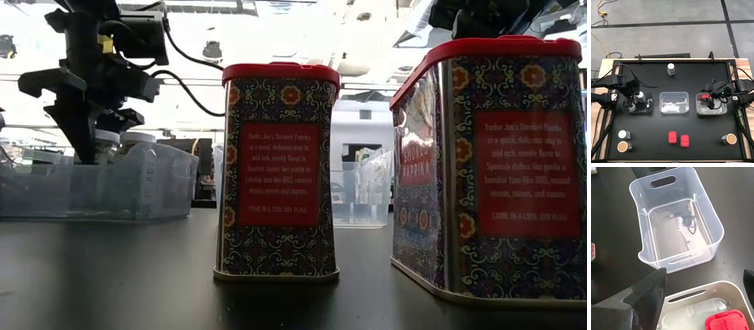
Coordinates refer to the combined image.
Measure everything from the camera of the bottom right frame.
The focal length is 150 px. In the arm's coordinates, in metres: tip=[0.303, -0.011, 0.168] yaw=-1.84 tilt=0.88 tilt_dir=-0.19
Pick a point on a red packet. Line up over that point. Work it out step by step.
Red packet: pixel (729, 320)
Where the gripper would land: (709, 309)
Offset right in the image ≈ 0.022 m
Offset up in the image ≈ -0.025 m
Image right, in the arm's axes = (cos(yaw), sin(yaw)) = (cos(-1.84), sin(-1.84)) = (-0.266, -0.964)
Image up, in the arm's axes = (-sin(yaw), cos(yaw)) = (0.964, -0.266)
Move = offset right × image right + offset up × image up = 0.022 × (-0.266, -0.964) + (-0.025) × (0.964, -0.266) = (-0.030, -0.015) m
New position = tip + move = (0.303, -0.011) + (-0.030, -0.015) = (0.273, -0.026) m
Length of the move = √((-0.030)² + (-0.015)²) = 0.034 m
Lined up to begin with (within 0.02 m)? 0.034 ≥ 0.02, so no
